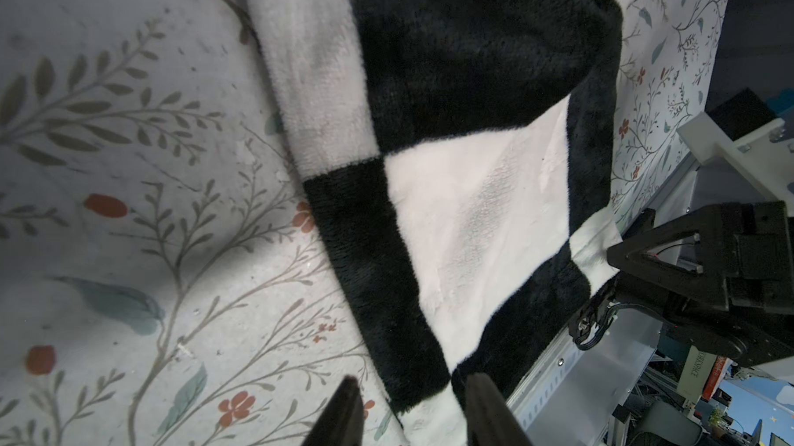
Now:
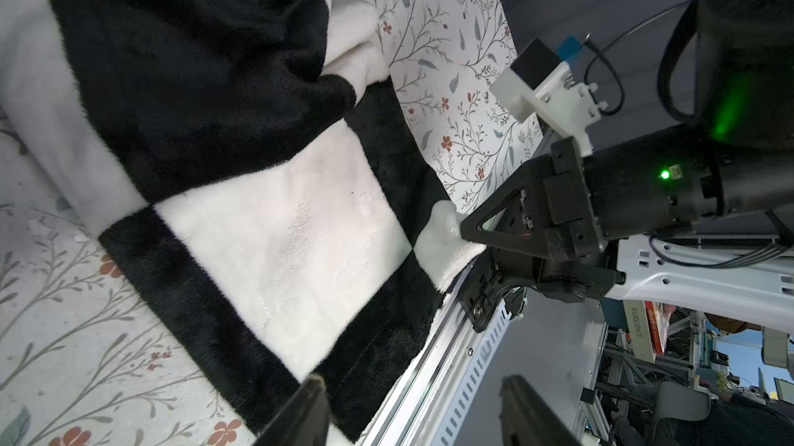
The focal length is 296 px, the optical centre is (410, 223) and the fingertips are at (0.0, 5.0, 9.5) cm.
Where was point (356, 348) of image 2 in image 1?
[493, 340]
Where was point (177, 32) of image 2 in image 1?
out of view
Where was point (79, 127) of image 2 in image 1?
[334, 18]
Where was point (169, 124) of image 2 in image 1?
[443, 36]
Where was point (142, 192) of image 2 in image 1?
[377, 136]
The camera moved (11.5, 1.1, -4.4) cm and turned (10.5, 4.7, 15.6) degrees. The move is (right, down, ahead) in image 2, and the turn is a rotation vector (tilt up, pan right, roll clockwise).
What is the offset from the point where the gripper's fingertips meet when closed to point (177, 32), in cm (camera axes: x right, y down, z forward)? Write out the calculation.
In image 1: out of view, so can't triangulate
Depth ≈ 17.1 cm
Right of the camera ≈ -13.5 cm
Down from the camera ≈ -10.4 cm
From the fingertips = (right, down, depth) - fingertips = (-13.5, -10.4, 17.1) - (0.0, 5.0, 9.5) = (-13.5, -15.4, 7.6) cm
Would closing now pinch that exact spot? no
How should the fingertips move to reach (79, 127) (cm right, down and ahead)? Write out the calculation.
In image 1: (334, 18)
Lens distortion: small
Corrected for the turn = (334, 18) rotated by (-10.5, -4.7, -15.6) degrees = (274, 113)
Parallax in x = 274 - 79 = 195 px
Pixels from centre = 274 - 410 = -136 px
Depth = (focal length × move right - pixels from centre × move ahead) / parallax = (296 × 11.5 - (-136) × (-4.4)) / 195 = (3404 - 598.4) / 195 = 2805.6 / 195 = 14.4 cm
Right of the camera ≈ -16.2 cm
Down from the camera ≈ -4.4 cm
From the fingertips = (right, down, depth) - fingertips = (-16.2, -4.4, 14.4) - (0.0, 5.0, 9.5) = (-16.2, -9.4, 4.9) cm
Would closing now pinch that exact spot? no
